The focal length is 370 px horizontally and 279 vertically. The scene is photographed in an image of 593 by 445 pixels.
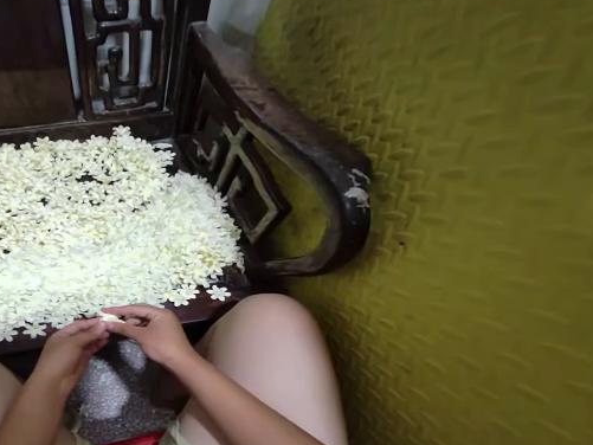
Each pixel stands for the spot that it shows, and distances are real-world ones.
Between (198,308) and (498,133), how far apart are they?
0.38m

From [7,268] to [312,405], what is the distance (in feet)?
1.40

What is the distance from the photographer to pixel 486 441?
0.34 meters

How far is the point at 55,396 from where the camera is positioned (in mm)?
280

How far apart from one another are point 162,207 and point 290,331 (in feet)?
1.06

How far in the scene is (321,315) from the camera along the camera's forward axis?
0.54 metres

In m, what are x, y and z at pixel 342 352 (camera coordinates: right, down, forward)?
(0.063, 0.212, 0.508)

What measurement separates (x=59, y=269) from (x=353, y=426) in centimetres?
46.9

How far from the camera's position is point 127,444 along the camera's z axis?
41.1cm

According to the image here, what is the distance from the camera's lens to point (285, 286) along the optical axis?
62.1 cm

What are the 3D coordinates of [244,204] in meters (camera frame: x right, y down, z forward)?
(-0.071, -0.040, 0.611)

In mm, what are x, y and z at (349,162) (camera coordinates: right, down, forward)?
(43, -73, 452)

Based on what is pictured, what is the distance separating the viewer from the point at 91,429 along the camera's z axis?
1.953ft

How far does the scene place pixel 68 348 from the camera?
32.0 centimetres

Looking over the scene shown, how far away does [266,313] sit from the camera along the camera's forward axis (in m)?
0.46

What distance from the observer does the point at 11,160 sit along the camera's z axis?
55.1cm
